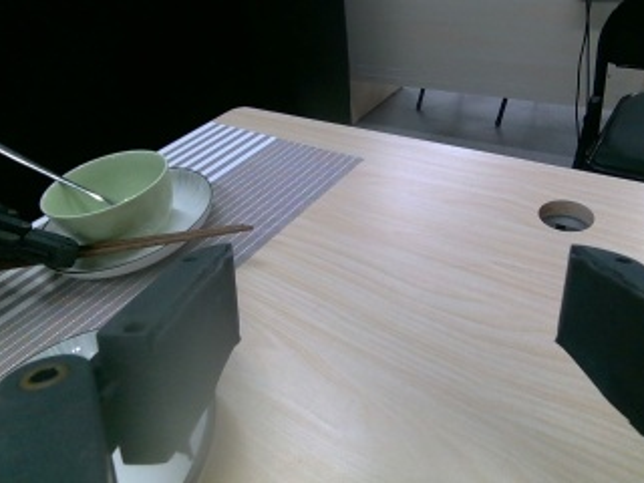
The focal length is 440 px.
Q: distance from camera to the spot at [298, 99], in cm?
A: 170.3
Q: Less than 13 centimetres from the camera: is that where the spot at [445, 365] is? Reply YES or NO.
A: NO
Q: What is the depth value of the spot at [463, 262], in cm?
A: 37.8
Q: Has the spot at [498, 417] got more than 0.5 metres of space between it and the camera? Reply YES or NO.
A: NO
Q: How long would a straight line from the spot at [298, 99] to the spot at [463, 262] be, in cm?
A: 145.7
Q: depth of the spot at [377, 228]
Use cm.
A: 43.7
